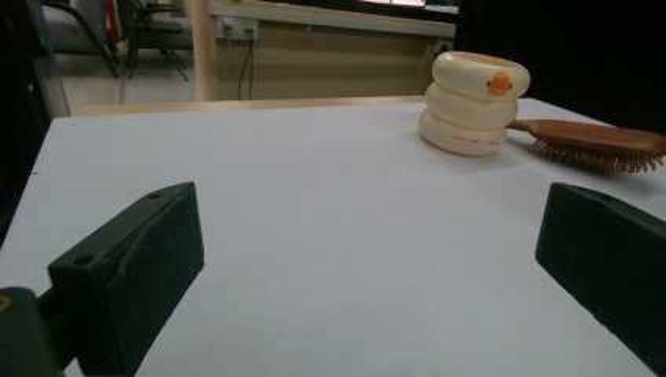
(1) From where the camera stands, is the brown wooden hairbrush at pixel [599, 145] or the spot at pixel [87, 46] closer?
Solution: the brown wooden hairbrush at pixel [599, 145]
(2) How much farther away does the spot at pixel [468, 33] sit than the spot at pixel [461, 139] (meters)?
Solution: 1.13 meters
(3) Give me the depth of the spot at pixel [322, 74]. Report lengths in meters.
Solution: 1.69 meters
(4) How far back from the lens is the spot at pixel [303, 222] (meters)?
Solution: 0.25 meters
(5) I'm trying to figure out if the spot at pixel [153, 93] or the cream ribbed cup at pixel [473, 101] is closer to the camera. Which?
Solution: the cream ribbed cup at pixel [473, 101]
(6) Compute the norm of the vector from the brown wooden hairbrush at pixel [599, 145] to the cream ribbed cup at pixel [473, 101]. Report lengths in meters.
Solution: 0.15 meters
(7) how far apart the spot at pixel [87, 46] and the spot at pixel [219, 30]
Report lengths in meters.
Solution: 2.21 meters
(8) Depth to the spot at pixel [219, 30], please. Report lengths in meters.
Solution: 1.43 meters
